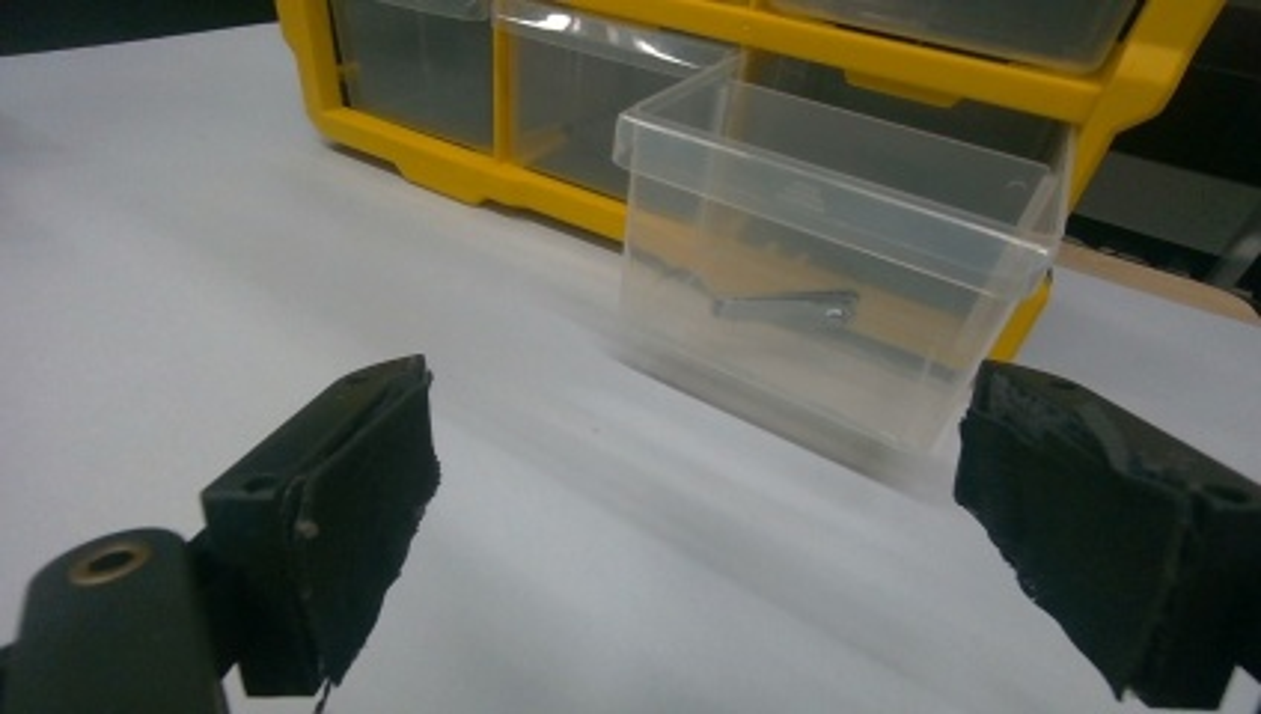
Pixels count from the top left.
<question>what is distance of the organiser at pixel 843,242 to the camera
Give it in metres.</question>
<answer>About 0.170 metres.</answer>
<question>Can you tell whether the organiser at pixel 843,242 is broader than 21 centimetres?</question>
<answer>No.</answer>
